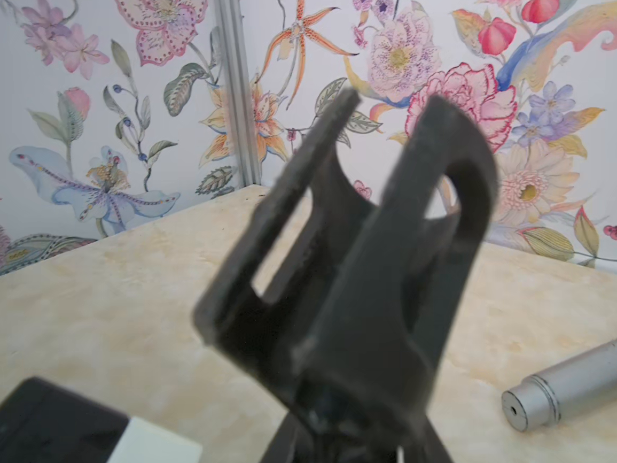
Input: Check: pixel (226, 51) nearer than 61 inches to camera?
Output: yes
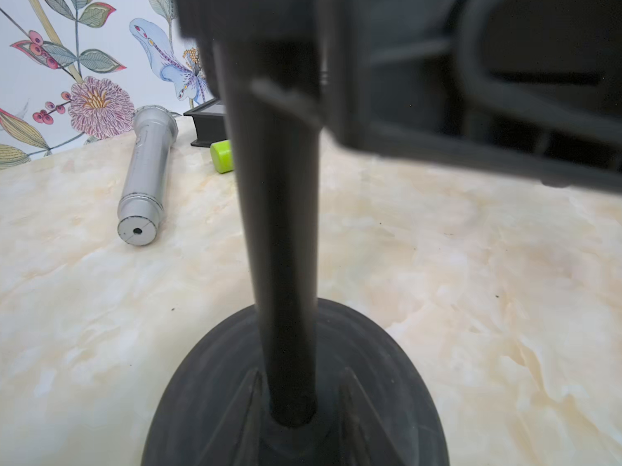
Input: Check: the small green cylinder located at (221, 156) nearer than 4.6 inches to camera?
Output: no
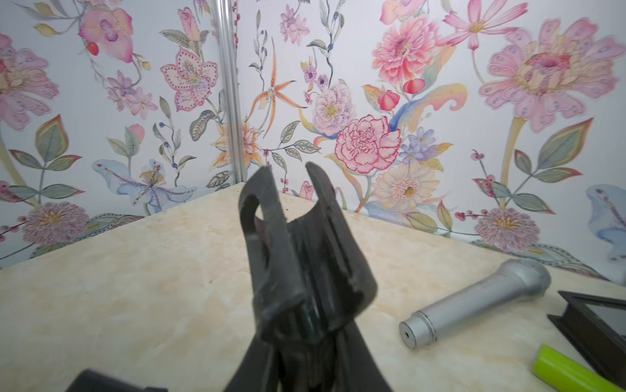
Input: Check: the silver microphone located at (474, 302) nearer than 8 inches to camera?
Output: no
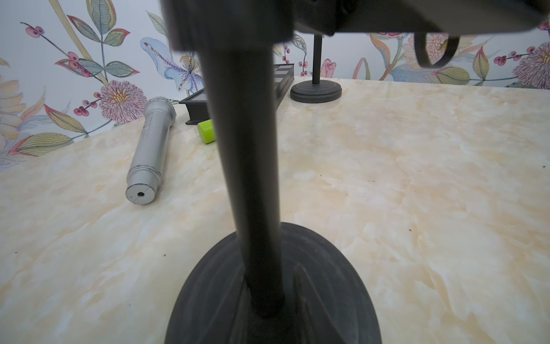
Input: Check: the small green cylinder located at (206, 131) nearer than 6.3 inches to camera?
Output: no
